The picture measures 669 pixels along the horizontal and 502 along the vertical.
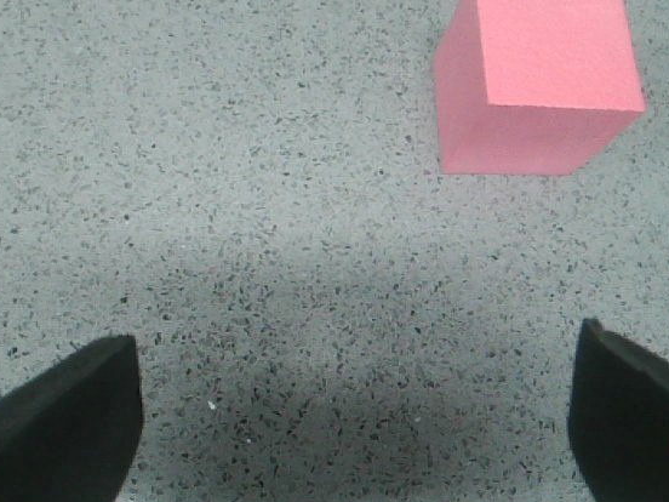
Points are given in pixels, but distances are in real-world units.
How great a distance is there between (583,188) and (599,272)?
39 millimetres

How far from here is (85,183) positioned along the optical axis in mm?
240

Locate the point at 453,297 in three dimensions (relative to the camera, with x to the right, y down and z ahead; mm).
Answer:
(49, 19, 242)

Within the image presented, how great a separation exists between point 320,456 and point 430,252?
9.1 centimetres

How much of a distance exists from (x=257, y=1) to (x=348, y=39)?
0.148ft

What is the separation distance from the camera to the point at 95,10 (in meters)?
0.263

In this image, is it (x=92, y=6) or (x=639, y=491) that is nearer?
(x=639, y=491)

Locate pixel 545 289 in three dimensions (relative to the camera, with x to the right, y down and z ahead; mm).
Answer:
(89, 16, 248)

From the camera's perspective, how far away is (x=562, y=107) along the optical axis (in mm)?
207

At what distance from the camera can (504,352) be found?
0.238 metres

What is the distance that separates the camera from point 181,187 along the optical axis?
0.244 m

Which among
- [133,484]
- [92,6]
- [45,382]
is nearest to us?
[45,382]

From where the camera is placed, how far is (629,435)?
0.275 ft

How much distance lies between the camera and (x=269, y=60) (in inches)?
10.45

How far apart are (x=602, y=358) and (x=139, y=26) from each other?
24.4 centimetres

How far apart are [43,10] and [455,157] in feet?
0.618

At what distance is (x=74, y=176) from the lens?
0.241 metres

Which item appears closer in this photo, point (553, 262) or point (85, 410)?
point (85, 410)

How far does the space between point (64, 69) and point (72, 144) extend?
3.5 cm

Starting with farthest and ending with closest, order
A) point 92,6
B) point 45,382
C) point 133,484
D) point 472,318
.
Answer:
point 92,6, point 472,318, point 133,484, point 45,382

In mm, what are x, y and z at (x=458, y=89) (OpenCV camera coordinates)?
(50, -65, 235)

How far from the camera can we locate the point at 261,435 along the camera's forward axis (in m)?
0.219

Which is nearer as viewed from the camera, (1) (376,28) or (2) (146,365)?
(2) (146,365)
